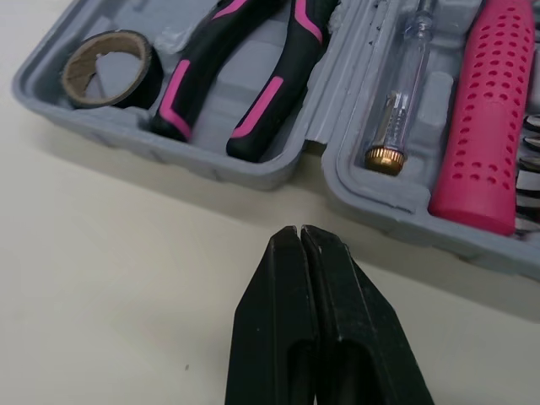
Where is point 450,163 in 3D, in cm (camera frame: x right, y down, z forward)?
(5.8, -1.4, 10.9)

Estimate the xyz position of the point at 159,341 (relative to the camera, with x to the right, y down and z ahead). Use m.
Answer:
(-0.039, 0.047, 0.115)

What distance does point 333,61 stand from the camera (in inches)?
5.03

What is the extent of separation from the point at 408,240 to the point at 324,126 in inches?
1.90

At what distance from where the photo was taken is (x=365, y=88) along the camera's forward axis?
121 mm

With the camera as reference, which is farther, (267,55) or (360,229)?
(267,55)

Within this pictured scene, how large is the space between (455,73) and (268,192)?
0.093 m

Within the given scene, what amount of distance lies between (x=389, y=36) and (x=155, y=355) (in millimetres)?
146

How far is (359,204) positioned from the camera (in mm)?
103

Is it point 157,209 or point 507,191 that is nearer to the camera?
point 507,191

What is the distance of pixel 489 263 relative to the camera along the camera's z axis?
10.6 cm

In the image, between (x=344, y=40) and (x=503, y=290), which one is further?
(x=344, y=40)

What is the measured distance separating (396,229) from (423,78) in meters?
0.070

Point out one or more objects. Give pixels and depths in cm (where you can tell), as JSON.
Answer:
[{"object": "pink handle", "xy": [489, 110], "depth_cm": 11.3}, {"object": "clear-bodied screwdriver", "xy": [397, 102]}]

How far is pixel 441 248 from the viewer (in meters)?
0.109

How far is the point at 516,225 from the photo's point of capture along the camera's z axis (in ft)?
0.339

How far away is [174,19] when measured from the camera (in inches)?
6.04

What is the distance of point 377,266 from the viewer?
0.381ft
